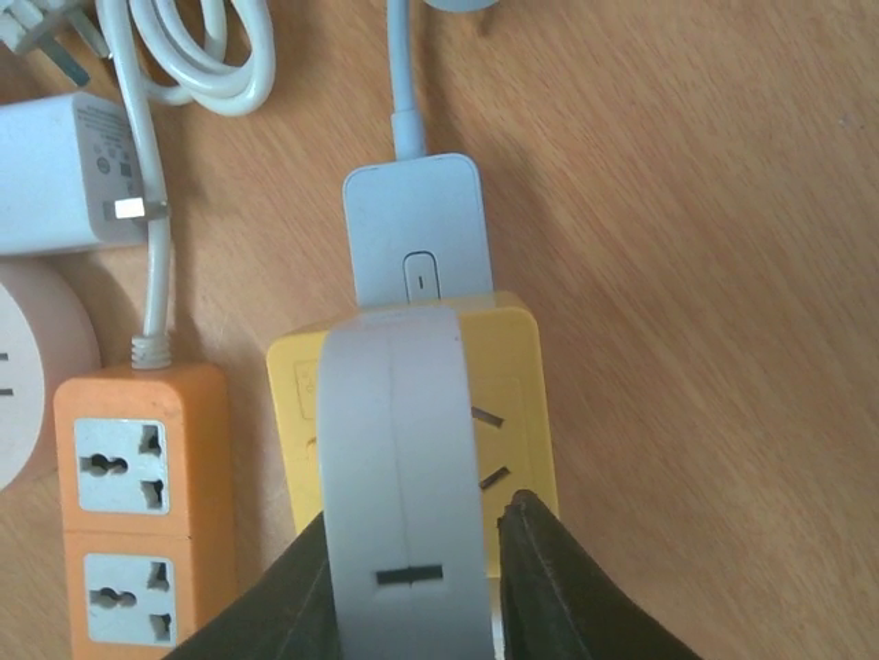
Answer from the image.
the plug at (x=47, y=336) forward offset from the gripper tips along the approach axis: 9.7 cm
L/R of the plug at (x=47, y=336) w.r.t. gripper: Left
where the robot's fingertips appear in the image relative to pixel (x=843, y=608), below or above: Above
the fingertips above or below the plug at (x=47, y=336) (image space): Below
